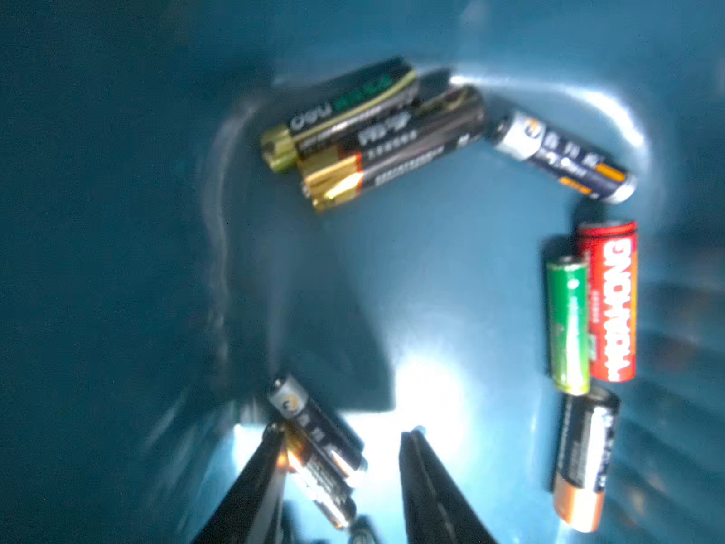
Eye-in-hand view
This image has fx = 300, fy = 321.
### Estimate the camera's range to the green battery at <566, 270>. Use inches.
It's roughly 3.6 in from the lens.

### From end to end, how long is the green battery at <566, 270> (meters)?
Looks like 0.042 m.

